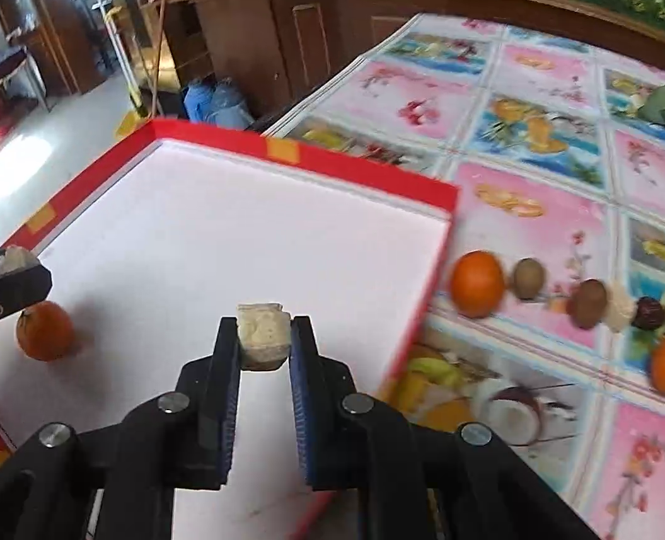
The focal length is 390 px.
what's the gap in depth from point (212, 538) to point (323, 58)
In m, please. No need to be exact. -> 1.21 m
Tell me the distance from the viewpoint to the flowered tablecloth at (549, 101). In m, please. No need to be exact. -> 0.34 m
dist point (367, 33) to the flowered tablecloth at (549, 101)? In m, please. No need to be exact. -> 1.11 m
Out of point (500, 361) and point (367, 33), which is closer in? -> point (500, 361)
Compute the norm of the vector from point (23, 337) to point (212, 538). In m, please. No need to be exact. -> 0.14 m
